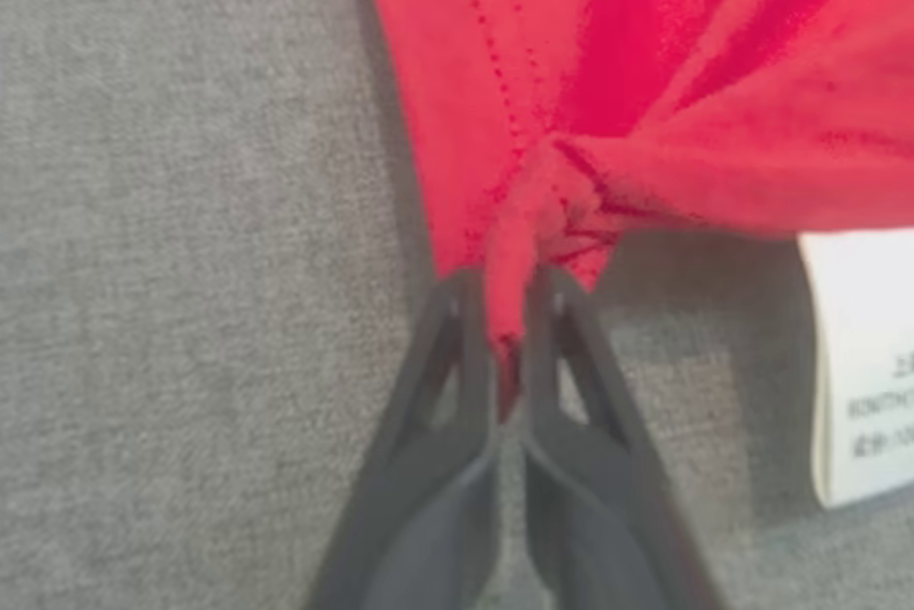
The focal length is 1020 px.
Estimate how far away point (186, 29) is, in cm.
14.5
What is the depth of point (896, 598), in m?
0.129
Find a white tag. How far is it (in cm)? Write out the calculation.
Location: (884, 274)
Opposite edges: (883, 231), (897, 486)
Size in pixels = √((897 − 883)² + (486 − 231)²) = 255 px
True size ≈ 3.1 cm
Distance from the camera = focal length × true size / size in pixels = 1020 × 3.1 / 255 = 12.4 cm
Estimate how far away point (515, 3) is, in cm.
14.5
